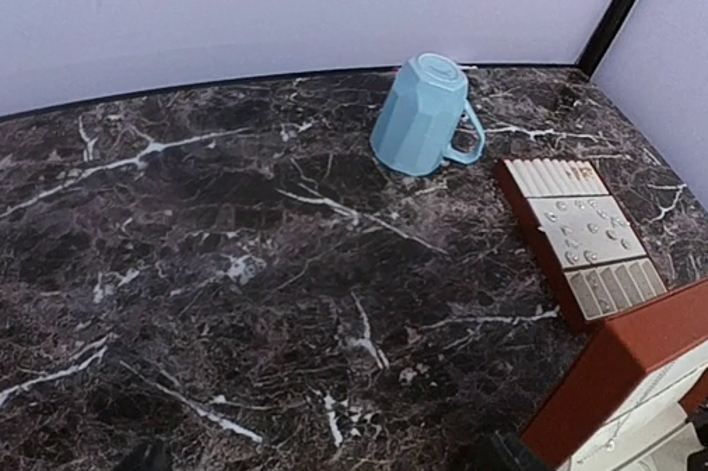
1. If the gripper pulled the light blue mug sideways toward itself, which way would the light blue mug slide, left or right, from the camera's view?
Left.
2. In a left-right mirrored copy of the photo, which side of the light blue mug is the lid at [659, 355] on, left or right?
Left.
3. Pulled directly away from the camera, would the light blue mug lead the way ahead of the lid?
Yes.
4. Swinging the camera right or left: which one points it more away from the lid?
Left.
